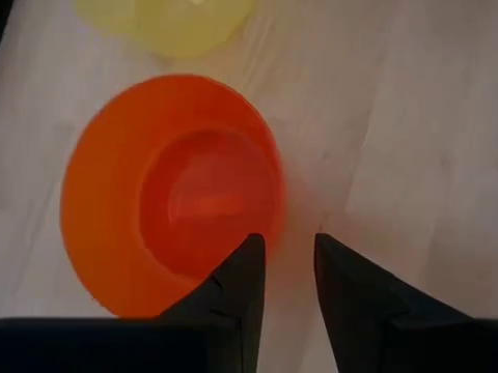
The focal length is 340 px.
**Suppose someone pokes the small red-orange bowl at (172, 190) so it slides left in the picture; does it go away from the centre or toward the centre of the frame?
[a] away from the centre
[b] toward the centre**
a

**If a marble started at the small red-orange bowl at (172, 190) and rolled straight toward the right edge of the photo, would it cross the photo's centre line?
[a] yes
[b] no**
a

